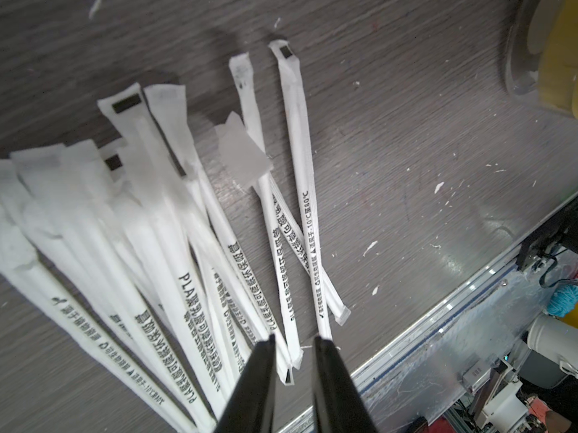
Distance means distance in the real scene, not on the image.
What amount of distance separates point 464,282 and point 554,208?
17.8 cm

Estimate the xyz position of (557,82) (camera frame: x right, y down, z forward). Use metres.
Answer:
(0.166, -0.078, 0.169)

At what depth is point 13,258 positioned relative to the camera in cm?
10.7

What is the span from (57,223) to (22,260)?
21mm

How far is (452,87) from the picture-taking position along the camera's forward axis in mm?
179

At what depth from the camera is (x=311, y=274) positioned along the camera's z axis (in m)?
0.197

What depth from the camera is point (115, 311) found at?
138 millimetres

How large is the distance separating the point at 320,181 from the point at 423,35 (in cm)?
9.3

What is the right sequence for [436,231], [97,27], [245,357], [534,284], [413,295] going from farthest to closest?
[534,284] → [413,295] → [436,231] → [245,357] → [97,27]

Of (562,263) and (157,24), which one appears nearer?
(157,24)

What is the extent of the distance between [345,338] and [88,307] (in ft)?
0.735

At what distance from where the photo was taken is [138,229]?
118mm

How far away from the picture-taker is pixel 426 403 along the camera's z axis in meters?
0.602

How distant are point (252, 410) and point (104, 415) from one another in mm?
166

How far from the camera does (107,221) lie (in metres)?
0.112

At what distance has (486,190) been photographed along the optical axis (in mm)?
271

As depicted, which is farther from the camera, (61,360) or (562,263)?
(562,263)

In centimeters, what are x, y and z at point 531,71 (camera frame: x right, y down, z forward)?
(16.4, -9.2, 18.4)

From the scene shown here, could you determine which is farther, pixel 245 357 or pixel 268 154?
pixel 245 357

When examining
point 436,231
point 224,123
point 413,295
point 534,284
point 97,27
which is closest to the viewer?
point 97,27

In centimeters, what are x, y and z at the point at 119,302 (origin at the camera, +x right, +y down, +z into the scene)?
(-7.9, 3.7, 13.5)

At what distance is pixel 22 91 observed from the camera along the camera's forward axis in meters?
0.088

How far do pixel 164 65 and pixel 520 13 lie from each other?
0.705 feet
